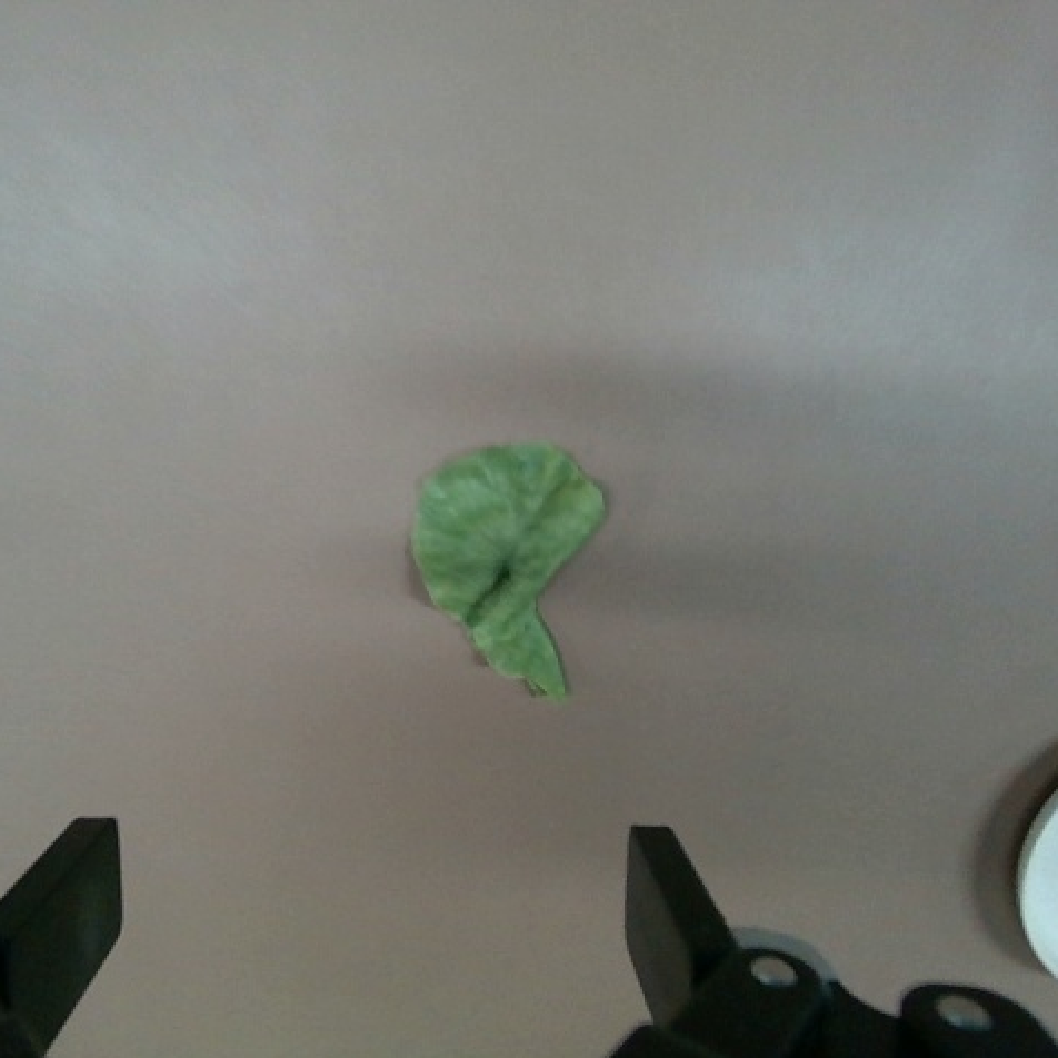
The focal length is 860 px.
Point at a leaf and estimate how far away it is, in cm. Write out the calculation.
Location: (507, 512)
Edges: (480, 652), (524, 446)
Apparent size = √((524 − 480)² + (652 − 446)²) = 211 px
True size ≈ 11.8 cm
Distance = focal length × true size ÷ apparent size = 860 × 11.8 ÷ 211 = 48.1 cm
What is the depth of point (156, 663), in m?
0.485
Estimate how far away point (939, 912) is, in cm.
55.7
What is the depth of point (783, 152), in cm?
43.0
